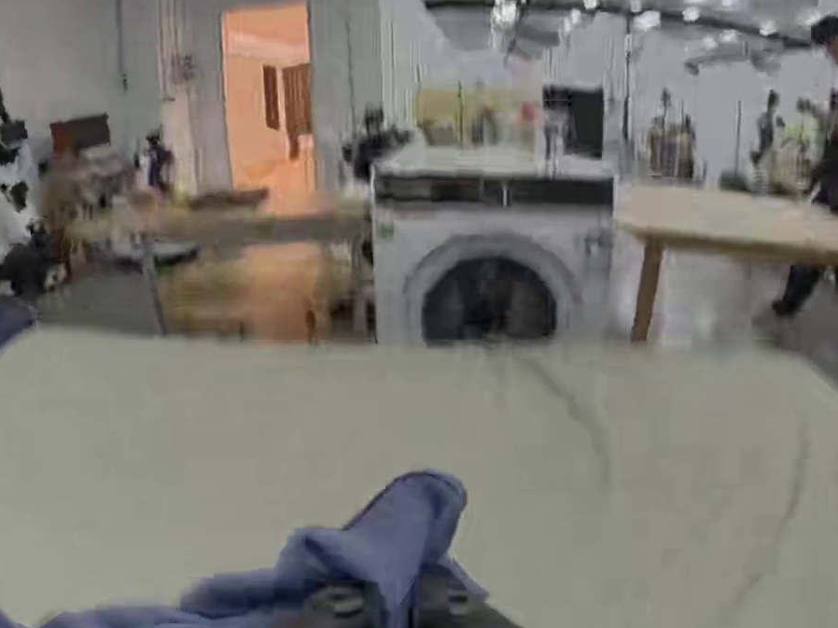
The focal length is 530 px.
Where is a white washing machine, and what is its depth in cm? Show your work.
Position in the image: (489, 247)
Opposite edges: (374, 242), (611, 247)
Size in the image = √((611 − 374)² + (247 − 242)²) = 237 px
Actual size ≈ 57.2 cm
Depth = focal length × actual size / size in the image = 530 × 57.2 / 237 = 127.9 cm
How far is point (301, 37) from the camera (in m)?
5.46
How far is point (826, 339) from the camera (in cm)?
232.3
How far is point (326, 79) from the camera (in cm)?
559.9
